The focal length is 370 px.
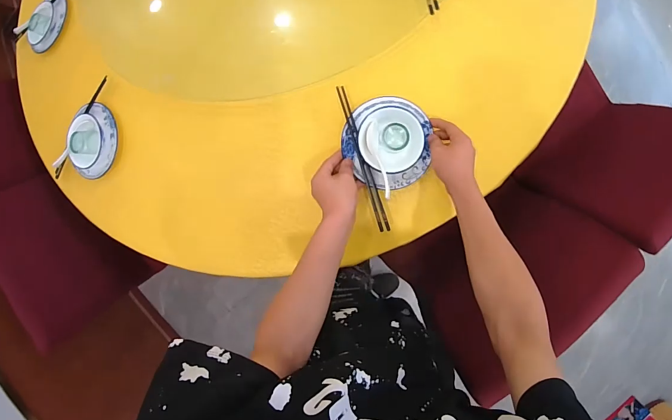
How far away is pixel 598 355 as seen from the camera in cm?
148.7

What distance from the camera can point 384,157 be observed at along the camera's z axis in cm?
61.5

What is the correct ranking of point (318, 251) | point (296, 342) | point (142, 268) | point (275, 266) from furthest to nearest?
point (142, 268) → point (275, 266) → point (318, 251) → point (296, 342)

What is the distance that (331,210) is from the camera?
55.5cm

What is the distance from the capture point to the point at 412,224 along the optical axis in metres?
0.671

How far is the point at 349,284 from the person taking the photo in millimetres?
699

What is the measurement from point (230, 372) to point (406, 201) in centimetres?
45.8

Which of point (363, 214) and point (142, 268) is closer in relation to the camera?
point (363, 214)

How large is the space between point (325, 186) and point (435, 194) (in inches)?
8.69

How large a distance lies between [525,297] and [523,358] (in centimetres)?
7.7

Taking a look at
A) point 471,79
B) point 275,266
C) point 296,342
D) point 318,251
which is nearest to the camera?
point 296,342

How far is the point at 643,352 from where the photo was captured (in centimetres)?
151.4

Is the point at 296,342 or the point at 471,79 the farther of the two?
the point at 471,79

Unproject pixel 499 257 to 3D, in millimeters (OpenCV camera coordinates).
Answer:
(211, 64, 445)

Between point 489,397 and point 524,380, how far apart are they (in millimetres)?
282

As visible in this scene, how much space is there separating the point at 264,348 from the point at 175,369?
169 mm

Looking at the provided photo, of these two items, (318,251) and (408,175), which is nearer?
(318,251)

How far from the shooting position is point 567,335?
1.677ft

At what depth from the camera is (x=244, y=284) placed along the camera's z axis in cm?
152.0

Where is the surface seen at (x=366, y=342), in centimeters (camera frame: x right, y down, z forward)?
(3.7, 18.6, 49.2)

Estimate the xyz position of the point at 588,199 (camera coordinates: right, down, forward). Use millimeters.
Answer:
(548, -17, 669)

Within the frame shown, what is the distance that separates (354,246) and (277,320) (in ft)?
0.859

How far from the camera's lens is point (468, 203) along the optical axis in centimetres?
51.1
